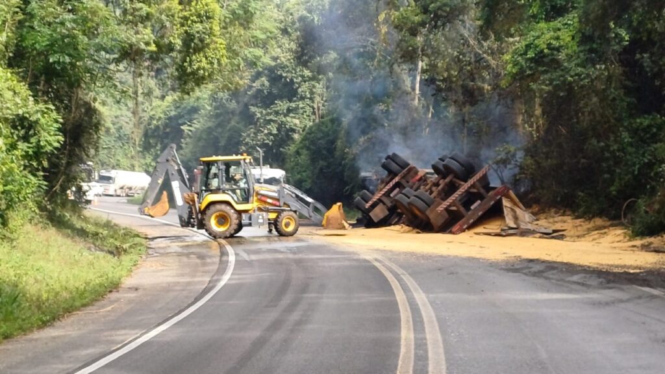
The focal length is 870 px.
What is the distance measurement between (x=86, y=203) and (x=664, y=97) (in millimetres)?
20524

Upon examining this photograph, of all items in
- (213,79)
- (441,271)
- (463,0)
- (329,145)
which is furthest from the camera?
(329,145)

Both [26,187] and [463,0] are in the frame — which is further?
[463,0]

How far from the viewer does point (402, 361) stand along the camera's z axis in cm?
922

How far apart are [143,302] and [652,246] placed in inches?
557

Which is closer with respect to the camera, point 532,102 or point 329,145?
point 532,102

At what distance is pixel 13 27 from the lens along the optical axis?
68.5 ft

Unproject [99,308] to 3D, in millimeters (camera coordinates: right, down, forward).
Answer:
(-3800, 1987, 14219)

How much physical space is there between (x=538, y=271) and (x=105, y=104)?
19.9m

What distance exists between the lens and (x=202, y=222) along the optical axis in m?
29.8

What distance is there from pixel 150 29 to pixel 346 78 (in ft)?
95.2

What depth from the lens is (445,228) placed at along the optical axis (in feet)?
103

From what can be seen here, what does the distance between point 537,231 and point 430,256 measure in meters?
7.53

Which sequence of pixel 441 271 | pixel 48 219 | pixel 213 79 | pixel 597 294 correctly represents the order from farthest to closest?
pixel 213 79
pixel 48 219
pixel 441 271
pixel 597 294

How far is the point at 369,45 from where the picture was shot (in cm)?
5150

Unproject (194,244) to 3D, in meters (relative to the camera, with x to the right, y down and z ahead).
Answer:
(-4.51, 1.88, 28.48)

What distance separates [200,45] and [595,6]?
13.0 m

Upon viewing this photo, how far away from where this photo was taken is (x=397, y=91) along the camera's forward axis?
51625 mm

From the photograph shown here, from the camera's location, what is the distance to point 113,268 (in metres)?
19.6

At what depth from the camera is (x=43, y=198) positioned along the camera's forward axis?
2498cm

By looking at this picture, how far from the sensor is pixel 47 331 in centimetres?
1199

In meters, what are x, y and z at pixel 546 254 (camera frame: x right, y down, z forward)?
(5.40, 1.71, 22.00)

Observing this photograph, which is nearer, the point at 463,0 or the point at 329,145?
the point at 463,0
